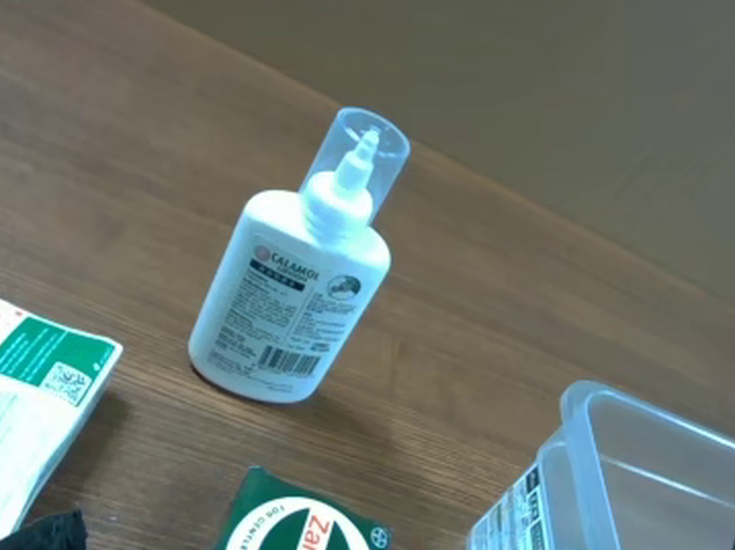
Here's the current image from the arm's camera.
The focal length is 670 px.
### what is distance of the spot at 404,197 to the camera
I need it in mm. Return JSON.
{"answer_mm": 529}

### Compare the depth of the spot at 119,397 and the spot at 500,279. Which is farther? Return JSON.
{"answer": "spot at 500,279"}

### Camera distance of the spot at 37,25, in mm? Return JSON.
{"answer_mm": 476}

